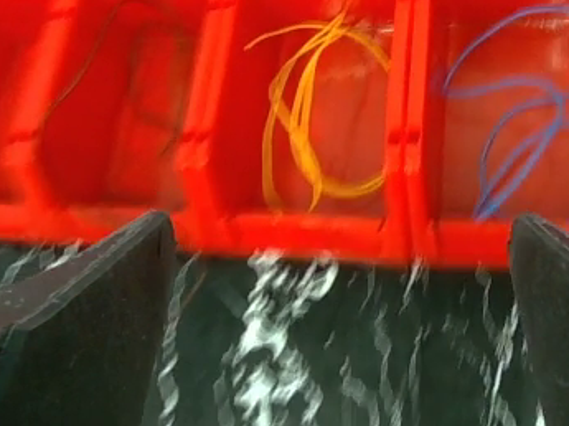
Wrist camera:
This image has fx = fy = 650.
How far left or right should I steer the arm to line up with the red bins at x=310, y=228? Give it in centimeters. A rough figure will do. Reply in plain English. Centering the tool tip on the red bins calls for a sideways translation of 2 cm to the left.
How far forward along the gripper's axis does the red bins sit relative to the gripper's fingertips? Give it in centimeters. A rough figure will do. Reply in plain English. Counting only the direction the gripper points, the red bins are ahead of the jaw tips by 12 cm.
